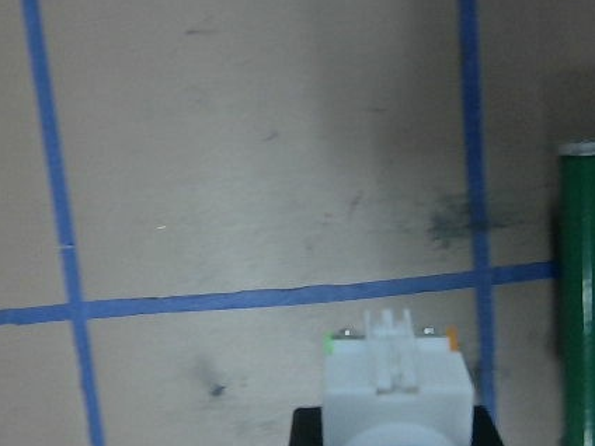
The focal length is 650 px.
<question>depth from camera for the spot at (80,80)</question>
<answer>Roughly 379mm.</answer>
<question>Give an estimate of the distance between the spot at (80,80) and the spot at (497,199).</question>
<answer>Roughly 249mm in a straight line.</answer>
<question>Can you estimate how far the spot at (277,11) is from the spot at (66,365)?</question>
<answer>Best guess: 249mm.</answer>
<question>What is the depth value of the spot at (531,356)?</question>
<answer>About 384mm from the camera.</answer>
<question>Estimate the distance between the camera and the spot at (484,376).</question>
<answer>Roughly 389mm from the viewpoint.</answer>
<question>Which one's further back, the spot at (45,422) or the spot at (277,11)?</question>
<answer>The spot at (45,422), I'd say.</answer>
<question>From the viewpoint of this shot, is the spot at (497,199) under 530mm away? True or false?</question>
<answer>true</answer>
